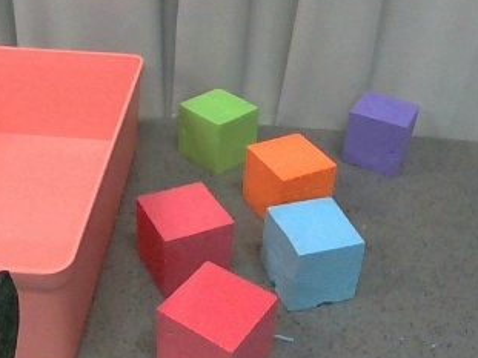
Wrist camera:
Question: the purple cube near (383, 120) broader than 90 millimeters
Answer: No

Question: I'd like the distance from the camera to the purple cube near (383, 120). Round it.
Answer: 63 centimeters

